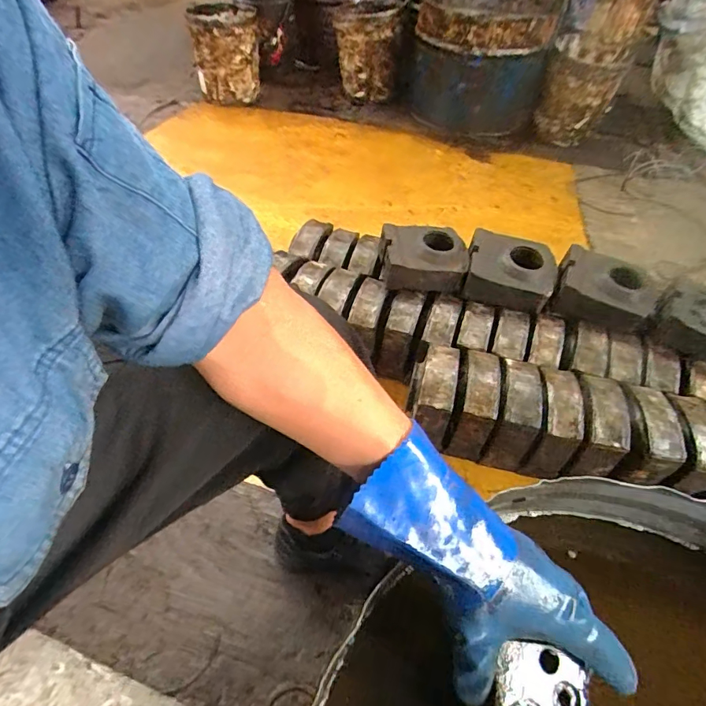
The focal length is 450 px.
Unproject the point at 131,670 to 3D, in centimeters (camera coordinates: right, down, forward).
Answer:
(-32.1, 46.0, 65.5)

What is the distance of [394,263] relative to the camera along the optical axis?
39.38 inches

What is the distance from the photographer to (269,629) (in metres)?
0.698

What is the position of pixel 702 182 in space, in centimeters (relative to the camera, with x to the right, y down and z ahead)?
(151.3, -73.9, 195.6)

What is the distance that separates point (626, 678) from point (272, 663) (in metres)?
0.518

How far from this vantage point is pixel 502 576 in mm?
315

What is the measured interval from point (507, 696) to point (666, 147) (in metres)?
2.444

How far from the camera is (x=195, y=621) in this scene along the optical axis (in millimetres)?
705

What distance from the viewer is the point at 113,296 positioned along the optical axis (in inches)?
9.21

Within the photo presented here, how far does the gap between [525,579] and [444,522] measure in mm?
73

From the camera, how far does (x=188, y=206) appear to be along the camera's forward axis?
27.3cm

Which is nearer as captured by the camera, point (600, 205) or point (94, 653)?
point (94, 653)

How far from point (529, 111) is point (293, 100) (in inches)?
48.14

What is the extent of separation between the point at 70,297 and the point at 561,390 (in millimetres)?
816

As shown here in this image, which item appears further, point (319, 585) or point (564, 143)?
point (564, 143)

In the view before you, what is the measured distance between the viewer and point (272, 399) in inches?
12.58

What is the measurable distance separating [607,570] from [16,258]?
676mm

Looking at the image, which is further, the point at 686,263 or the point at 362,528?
the point at 686,263

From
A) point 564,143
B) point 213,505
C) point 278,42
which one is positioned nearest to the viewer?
point 213,505

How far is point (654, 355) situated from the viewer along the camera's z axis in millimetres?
932

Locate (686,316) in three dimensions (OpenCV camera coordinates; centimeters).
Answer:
(66.8, -7.3, 90.4)

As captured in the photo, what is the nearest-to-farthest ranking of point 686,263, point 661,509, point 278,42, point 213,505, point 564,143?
point 661,509 < point 213,505 < point 686,263 < point 564,143 < point 278,42

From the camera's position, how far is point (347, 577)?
72.0cm
